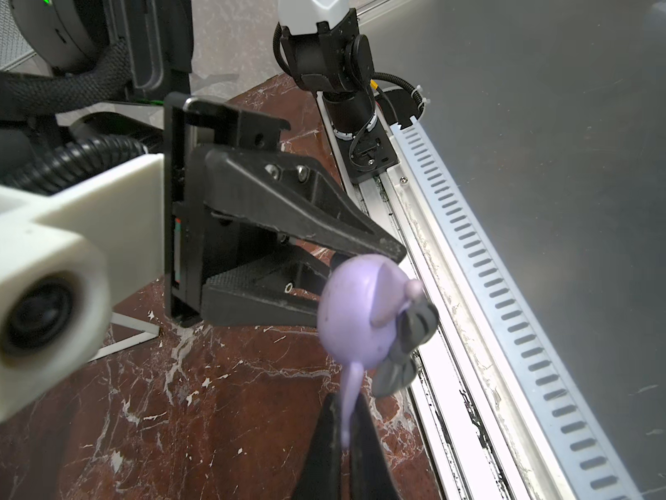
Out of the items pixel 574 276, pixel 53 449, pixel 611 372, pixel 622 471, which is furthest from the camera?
pixel 53 449

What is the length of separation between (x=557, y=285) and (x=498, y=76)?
0.294 metres

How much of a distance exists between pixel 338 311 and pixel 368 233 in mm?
48

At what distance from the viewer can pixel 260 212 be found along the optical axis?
10.9 centimetres

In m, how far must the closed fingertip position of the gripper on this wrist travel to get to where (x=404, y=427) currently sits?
0.194

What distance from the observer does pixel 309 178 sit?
0.465 feet

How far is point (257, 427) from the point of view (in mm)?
294

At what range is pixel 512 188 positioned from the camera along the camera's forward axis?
0.308m

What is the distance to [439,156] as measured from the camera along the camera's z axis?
359 mm

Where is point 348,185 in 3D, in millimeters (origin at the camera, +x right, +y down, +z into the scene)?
(22, -84, 391)

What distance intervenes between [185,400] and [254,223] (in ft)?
1.032

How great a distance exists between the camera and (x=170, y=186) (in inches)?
4.70

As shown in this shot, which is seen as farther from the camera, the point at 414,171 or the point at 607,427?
the point at 414,171

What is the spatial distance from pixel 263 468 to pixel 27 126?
295 millimetres

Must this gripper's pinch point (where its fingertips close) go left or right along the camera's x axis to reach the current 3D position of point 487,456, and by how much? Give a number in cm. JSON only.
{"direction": "right", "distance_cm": 12.2}

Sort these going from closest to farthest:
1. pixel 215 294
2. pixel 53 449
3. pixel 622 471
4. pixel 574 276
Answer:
pixel 215 294, pixel 622 471, pixel 574 276, pixel 53 449

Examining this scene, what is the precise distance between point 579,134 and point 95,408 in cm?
66.6

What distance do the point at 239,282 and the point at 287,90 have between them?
1.685 feet

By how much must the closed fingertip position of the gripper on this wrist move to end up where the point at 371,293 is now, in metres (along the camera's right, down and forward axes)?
(0.007, -0.039, -0.014)

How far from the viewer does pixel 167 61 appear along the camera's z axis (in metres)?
0.146

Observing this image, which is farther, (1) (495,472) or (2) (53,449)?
(2) (53,449)

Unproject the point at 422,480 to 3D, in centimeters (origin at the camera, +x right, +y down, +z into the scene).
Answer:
(7.5, 17.9, 23.0)

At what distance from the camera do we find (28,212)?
0.077 m

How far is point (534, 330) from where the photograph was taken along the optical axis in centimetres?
24.3

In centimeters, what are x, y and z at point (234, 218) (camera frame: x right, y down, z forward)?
(-3.9, -1.2, 11.5)

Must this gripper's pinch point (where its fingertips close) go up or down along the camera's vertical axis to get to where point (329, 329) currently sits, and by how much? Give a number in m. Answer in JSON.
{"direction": "up", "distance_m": 0.028}

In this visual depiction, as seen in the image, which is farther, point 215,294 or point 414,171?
point 414,171
